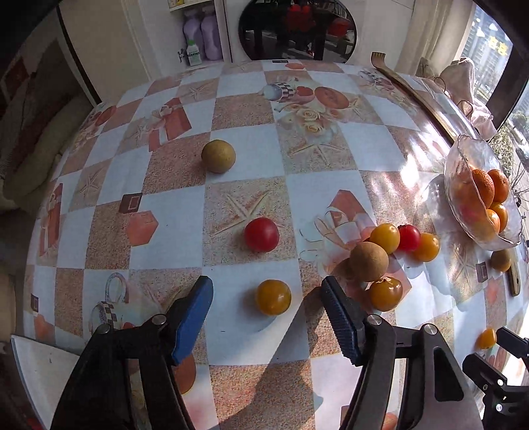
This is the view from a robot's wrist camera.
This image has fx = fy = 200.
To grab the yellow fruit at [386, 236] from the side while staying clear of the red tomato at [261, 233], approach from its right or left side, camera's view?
Right.
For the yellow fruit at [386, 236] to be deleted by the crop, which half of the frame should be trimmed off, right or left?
Right.
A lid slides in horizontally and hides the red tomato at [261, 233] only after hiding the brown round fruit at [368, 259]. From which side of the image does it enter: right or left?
Right.
